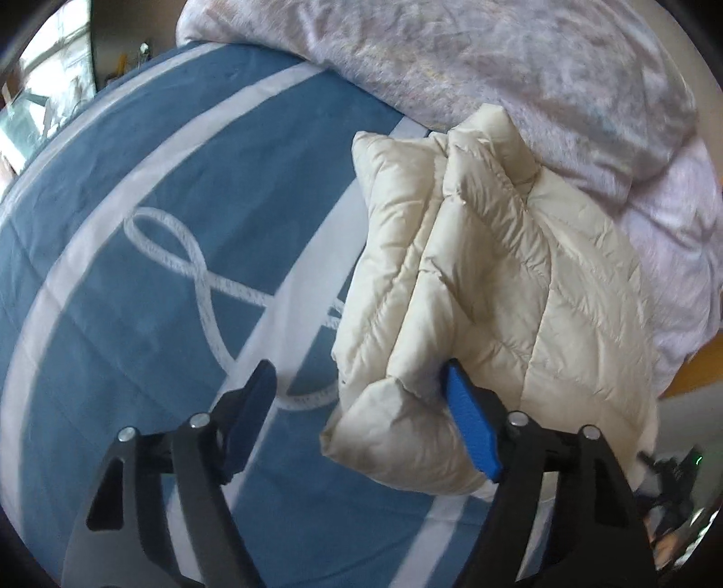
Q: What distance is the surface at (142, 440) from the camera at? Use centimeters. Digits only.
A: 5.9
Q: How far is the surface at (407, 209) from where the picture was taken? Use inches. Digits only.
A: 4.7
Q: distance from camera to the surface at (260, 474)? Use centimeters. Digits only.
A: 9.6
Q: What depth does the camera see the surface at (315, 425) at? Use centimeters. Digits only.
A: 11.3
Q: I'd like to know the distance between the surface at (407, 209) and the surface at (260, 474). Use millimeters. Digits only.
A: 133
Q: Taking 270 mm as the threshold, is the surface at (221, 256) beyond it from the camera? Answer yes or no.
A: no
